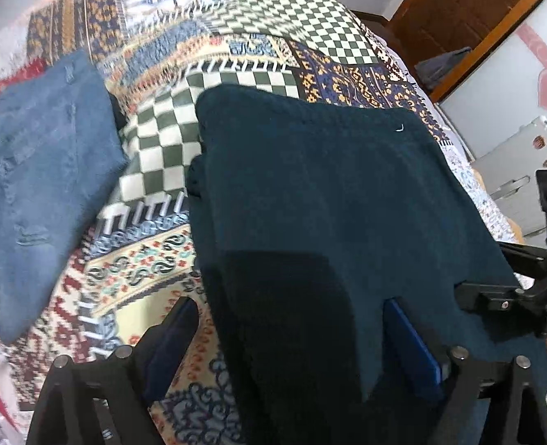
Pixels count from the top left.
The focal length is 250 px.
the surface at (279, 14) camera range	28.7 centimeters
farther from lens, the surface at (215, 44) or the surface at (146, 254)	the surface at (215, 44)
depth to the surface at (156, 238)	14.2 centimeters
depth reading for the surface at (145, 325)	11.5 centimeters
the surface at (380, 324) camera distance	9.5 centimeters
